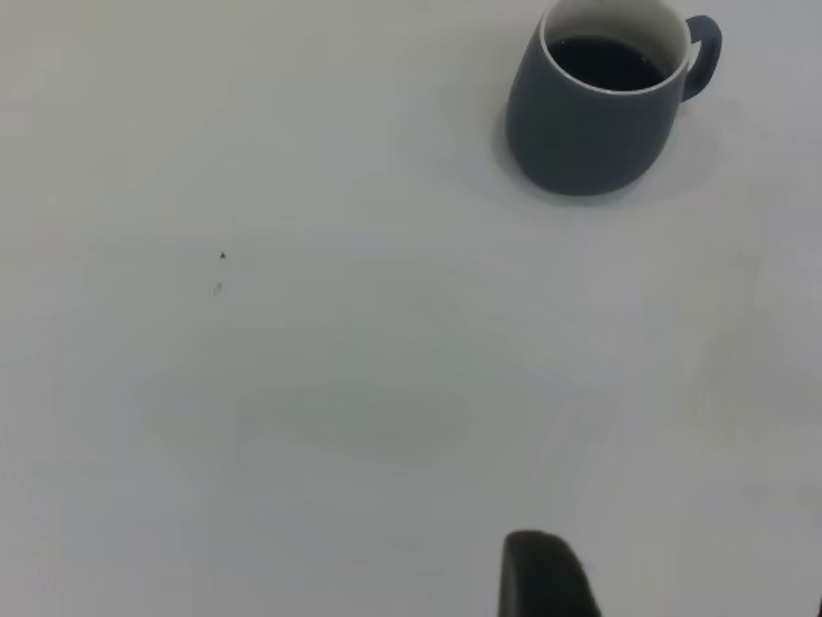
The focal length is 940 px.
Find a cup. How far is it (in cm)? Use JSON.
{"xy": [586, 130], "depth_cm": 51.8}
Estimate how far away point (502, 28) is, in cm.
61.9
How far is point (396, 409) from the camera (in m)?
0.506
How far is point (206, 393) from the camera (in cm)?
51.2
